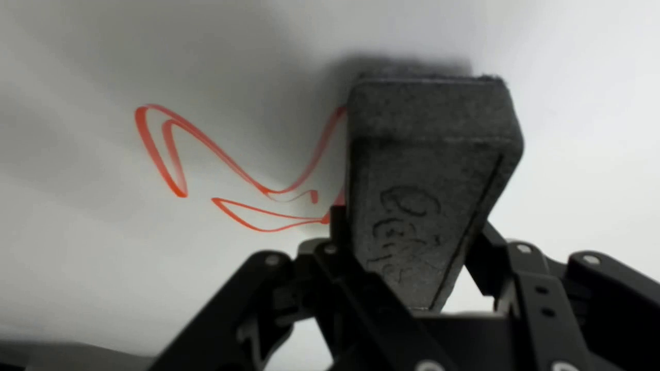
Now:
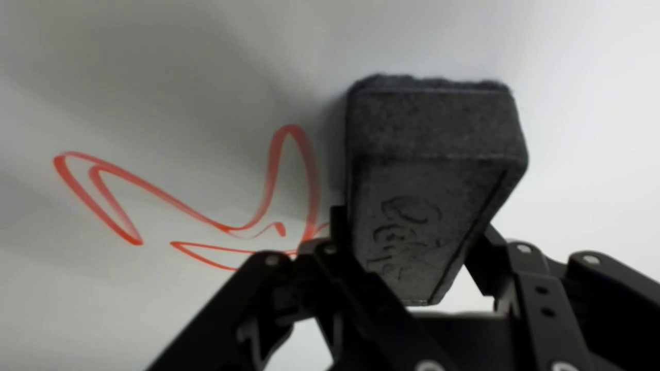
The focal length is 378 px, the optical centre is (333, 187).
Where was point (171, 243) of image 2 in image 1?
[212, 199]
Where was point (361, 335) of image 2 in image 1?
on the gripper
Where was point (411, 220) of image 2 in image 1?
moved
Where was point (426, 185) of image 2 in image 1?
moved
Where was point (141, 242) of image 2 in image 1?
[184, 190]
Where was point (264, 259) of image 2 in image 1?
on the gripper
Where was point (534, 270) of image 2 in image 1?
on the gripper
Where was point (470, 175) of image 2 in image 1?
moved
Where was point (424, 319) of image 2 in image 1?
on the gripper
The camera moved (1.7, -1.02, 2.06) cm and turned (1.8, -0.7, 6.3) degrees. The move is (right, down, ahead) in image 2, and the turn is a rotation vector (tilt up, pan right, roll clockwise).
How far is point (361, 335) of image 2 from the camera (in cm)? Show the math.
In image 1: it moves with the camera, so can't triangulate
Depth ≈ 8.5 cm
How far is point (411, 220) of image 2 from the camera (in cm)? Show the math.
In image 1: it moved, so can't triangulate
Depth ≈ 12.4 cm
